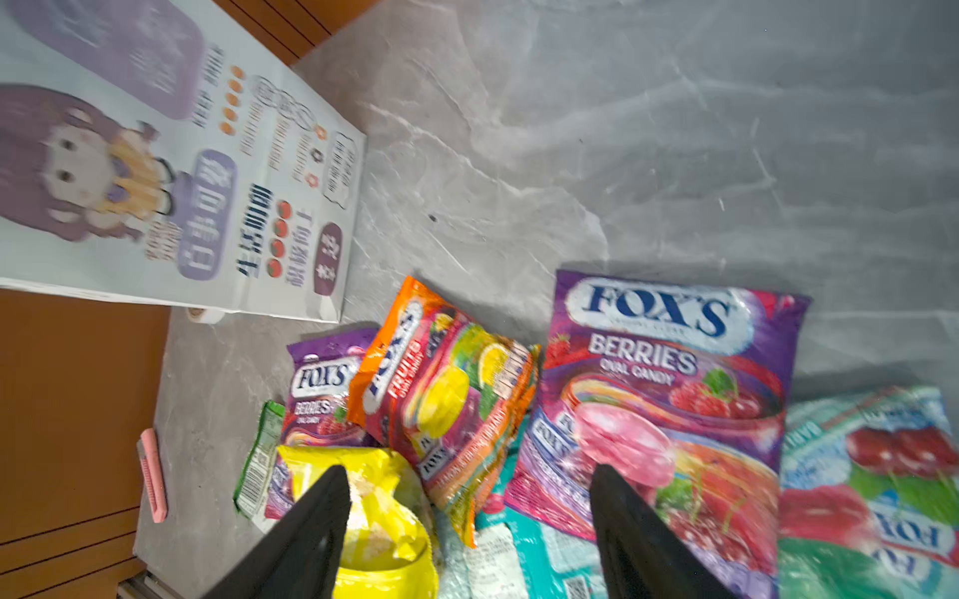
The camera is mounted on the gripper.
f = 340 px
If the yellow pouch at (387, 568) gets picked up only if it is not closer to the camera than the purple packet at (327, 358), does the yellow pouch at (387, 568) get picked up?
no
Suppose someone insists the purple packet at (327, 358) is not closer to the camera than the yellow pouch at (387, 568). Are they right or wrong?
right
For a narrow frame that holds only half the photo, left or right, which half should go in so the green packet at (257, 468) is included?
left
